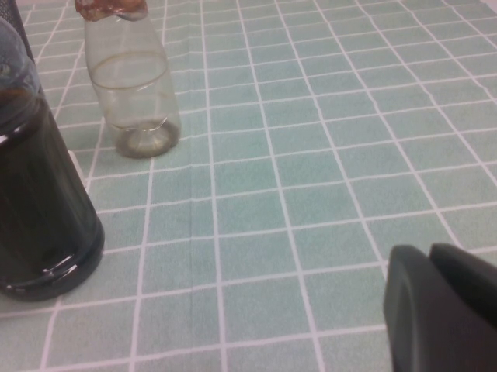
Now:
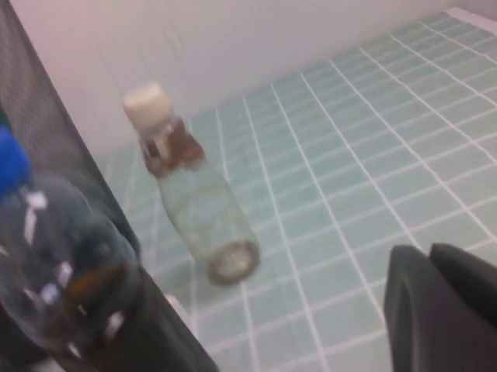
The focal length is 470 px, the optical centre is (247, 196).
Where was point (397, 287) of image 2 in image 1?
on the gripper
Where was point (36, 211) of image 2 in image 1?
out of view
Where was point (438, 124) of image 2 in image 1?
[389, 57]
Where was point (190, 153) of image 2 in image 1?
[131, 2]
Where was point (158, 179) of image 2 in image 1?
[87, 21]
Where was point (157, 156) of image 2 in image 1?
out of view
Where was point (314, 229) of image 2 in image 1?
[244, 129]
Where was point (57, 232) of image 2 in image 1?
out of view
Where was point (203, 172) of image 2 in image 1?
[140, 27]
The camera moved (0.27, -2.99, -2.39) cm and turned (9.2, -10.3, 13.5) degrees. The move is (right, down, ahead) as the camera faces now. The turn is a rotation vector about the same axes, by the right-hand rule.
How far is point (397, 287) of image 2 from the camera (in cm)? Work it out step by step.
Same point in image 1: it moves with the camera, so can't triangulate
Estimated depth ≈ 11.3 cm
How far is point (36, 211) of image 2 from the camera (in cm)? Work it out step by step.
Same point in image 1: out of view, so can't triangulate
Estimated depth ≈ 23.7 cm
